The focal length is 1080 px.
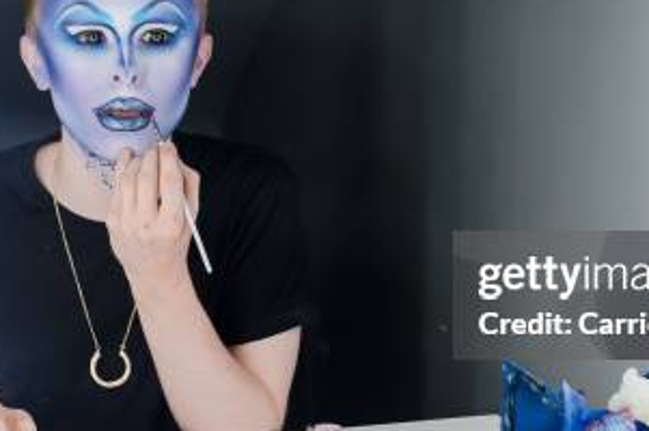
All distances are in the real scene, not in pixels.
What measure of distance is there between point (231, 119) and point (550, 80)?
271 mm

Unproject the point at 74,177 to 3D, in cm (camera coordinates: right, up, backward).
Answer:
(-20, 3, -86)

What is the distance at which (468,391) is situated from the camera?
0.90 m

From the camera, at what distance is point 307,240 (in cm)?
92

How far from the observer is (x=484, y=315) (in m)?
0.88

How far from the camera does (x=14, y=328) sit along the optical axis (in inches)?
34.4

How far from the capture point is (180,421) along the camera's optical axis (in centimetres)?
92

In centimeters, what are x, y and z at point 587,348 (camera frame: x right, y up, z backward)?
(21, -11, -87)

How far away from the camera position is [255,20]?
0.88 m

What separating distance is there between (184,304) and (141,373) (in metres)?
0.07

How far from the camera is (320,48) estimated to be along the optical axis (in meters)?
0.90

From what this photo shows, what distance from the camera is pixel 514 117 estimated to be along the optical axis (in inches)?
36.1

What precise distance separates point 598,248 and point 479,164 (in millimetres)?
118

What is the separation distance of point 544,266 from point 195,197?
0.95 feet

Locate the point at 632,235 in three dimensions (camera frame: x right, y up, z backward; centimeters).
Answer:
(25, -2, -87)

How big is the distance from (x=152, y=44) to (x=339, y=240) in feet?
0.75

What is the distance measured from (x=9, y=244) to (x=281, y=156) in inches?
9.1

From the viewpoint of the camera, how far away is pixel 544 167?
0.90m
